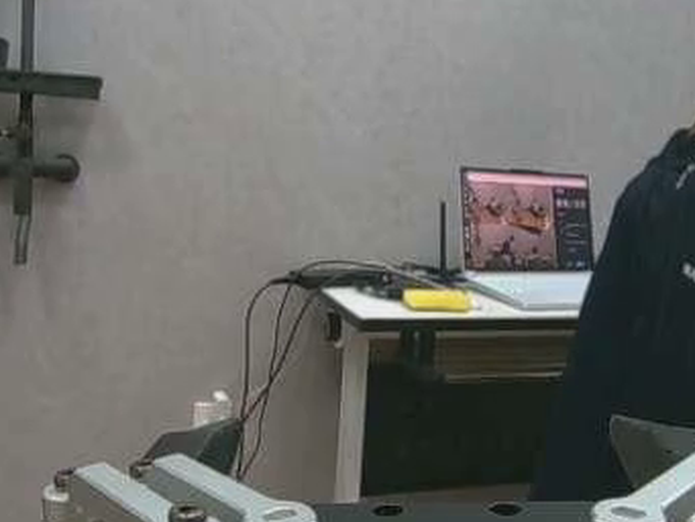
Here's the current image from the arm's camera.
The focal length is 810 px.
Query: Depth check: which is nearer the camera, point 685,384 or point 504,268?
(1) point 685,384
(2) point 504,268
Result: (1) point 685,384
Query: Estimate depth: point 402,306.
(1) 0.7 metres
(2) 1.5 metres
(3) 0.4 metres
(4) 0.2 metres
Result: (2) 1.5 metres
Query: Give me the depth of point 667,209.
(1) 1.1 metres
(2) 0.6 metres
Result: (1) 1.1 metres
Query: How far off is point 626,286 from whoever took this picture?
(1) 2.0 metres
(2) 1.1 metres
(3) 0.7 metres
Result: (2) 1.1 metres
